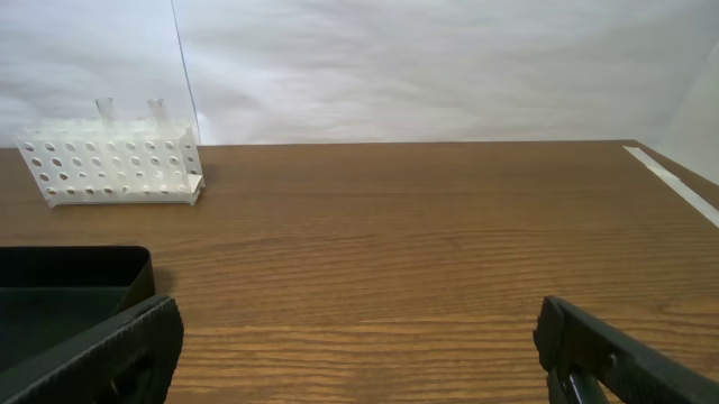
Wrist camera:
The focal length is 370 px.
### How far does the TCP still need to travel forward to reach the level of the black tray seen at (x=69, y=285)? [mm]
181

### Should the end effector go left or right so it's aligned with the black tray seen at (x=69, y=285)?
left

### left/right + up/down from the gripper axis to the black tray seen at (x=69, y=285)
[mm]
left by 268; down by 149

